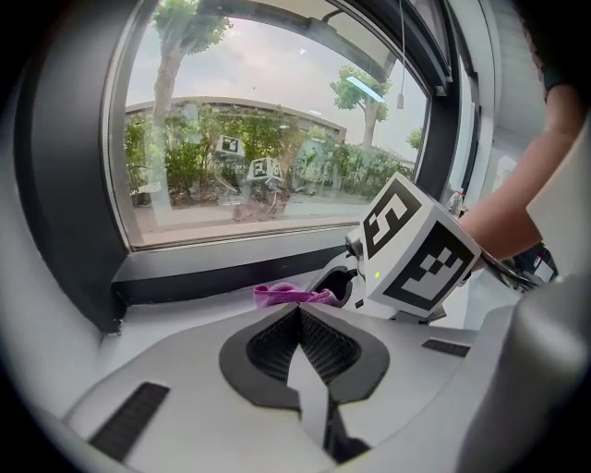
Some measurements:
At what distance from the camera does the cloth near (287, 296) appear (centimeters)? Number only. 14.2
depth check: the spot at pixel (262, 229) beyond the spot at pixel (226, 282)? Yes.
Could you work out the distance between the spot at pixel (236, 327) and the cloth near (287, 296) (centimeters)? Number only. 8.5
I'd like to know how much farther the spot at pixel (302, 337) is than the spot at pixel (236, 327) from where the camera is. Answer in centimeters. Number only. 3.2
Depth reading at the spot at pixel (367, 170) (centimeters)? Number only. 34.9
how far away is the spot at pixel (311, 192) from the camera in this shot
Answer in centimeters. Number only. 30.4
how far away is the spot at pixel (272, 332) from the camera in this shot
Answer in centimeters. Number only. 6.7
